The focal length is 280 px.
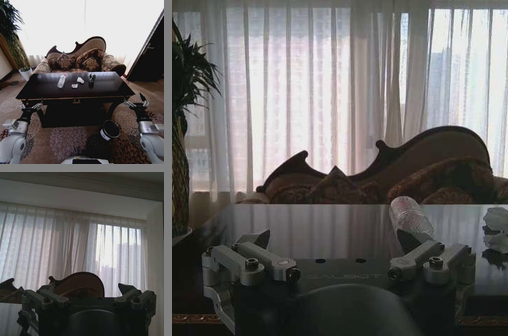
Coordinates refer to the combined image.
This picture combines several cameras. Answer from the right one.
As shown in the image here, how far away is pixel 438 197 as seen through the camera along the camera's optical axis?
1.688 meters

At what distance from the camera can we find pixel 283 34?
248.0 cm

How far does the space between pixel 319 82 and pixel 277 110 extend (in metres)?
0.465

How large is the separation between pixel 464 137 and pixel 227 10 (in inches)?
89.67

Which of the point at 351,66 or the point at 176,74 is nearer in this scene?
the point at 176,74

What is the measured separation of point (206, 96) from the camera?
8.172ft

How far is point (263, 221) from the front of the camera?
0.603 meters

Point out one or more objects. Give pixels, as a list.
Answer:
- bottle (410, 216)
- tabletop (274, 230)

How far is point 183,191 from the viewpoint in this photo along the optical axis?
1.841 m

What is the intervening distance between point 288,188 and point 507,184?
1.369 metres

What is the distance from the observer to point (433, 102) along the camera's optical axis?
8.834ft

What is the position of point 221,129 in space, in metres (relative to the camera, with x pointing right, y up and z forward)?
(-1.115, 0.366, 2.521)

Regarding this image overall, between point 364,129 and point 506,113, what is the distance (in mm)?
1366

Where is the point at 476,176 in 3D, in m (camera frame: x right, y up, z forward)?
(0.858, -0.055, 1.796)

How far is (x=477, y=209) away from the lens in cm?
74.6

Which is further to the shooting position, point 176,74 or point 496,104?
point 496,104

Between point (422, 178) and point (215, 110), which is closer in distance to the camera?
point (422, 178)

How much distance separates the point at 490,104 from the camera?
273.0cm
